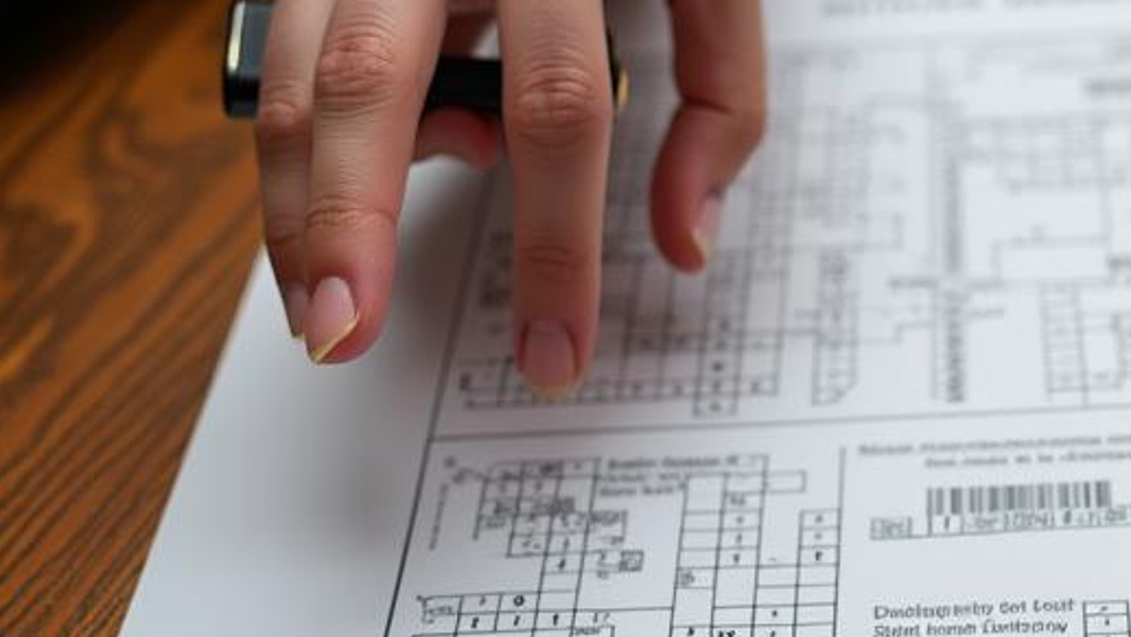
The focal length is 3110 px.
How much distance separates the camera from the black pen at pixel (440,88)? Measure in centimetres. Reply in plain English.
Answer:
In camera coordinates, the black pen at pixel (440,88) has a depth of 69.1 centimetres.
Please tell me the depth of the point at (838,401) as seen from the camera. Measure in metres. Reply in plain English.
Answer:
The point at (838,401) lies at roughly 0.671 metres from the camera.
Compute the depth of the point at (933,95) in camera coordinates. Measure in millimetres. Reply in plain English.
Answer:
From where the picture was taken, the point at (933,95) is about 765 millimetres away.
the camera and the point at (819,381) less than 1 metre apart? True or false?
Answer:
true
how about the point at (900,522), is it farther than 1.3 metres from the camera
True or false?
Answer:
false
